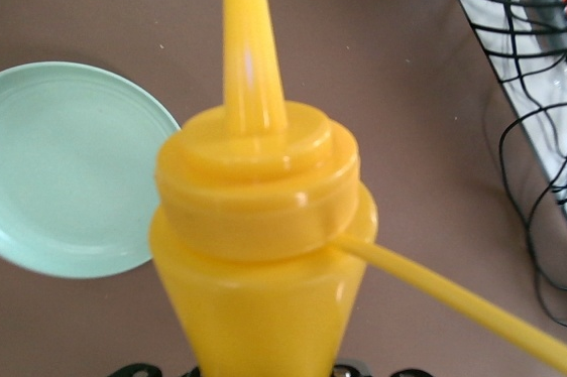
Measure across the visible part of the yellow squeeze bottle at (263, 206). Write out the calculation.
Actual span: about 5.2 cm
Edges: (157, 172), (370, 241)
Span in pixels = sqrt((370 - 157)^2 + (241 - 172)^2) = 224 px
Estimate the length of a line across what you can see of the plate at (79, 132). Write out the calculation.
Actual span: about 19.9 cm
Edges: (85, 66), (85, 277)
Span in pixels = 277 - 66 = 211 px
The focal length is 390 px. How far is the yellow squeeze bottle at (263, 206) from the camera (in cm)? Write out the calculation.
Depth = focal length * actual span / span in pixels = 390 * 5.2 / 224 = 9.1 cm
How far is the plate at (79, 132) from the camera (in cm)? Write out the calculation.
Depth = focal length * actual span / span in pixels = 390 * 19.9 / 211 = 36.8 cm
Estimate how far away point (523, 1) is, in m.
0.449
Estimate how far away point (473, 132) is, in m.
0.493
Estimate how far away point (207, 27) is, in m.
0.367
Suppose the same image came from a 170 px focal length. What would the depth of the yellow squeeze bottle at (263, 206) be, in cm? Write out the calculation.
Depth = focal length * actual span / span in pixels = 170 * 5.2 / 224 = 3.9 cm
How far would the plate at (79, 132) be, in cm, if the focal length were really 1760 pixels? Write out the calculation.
Depth = focal length * actual span / span in pixels = 1760 * 19.9 / 211 = 166.0 cm
